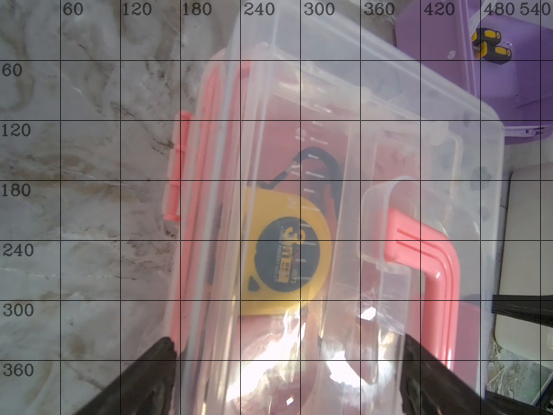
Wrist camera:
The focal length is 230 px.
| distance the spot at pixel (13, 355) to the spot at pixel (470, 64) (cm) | 37.4 |
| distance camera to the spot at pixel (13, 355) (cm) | 14.0 |
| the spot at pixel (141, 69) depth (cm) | 16.8 |
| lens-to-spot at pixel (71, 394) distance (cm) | 14.9 |
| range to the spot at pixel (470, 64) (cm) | 19.0 |
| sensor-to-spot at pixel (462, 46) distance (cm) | 19.2 |
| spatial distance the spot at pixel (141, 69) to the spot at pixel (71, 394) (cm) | 20.5 |
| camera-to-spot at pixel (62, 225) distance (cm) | 15.1 |
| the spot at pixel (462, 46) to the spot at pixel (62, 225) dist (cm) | 32.3 |
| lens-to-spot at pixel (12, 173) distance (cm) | 14.3 |
